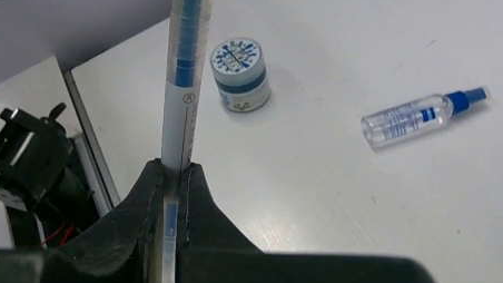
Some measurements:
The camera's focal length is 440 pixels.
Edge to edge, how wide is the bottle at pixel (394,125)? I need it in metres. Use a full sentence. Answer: The true width of the bottle at pixel (394,125) is 0.035 m.
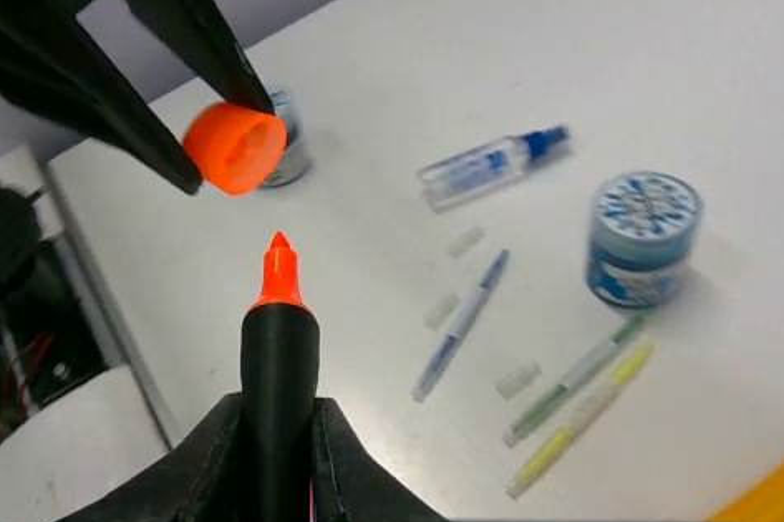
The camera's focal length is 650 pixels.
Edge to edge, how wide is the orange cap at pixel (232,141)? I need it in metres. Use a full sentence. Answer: The true width of the orange cap at pixel (232,141) is 0.028 m.
